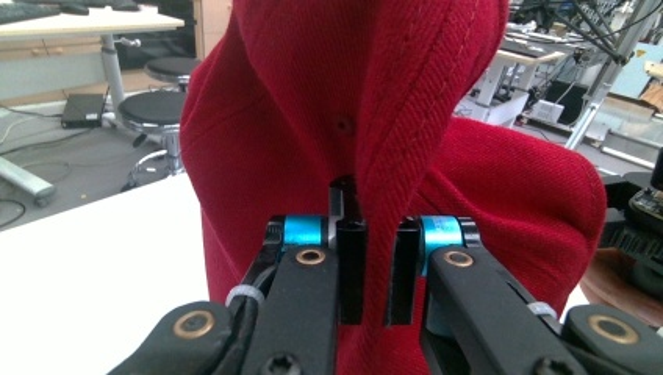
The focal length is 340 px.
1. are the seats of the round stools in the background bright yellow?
no, the round stool seats are black.
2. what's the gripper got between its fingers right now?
a fold of red fabric
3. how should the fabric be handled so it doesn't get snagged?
grip a fold of it gently and lift it slowly, without yanking.
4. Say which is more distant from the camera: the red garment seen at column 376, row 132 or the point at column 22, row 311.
The point at column 22, row 311
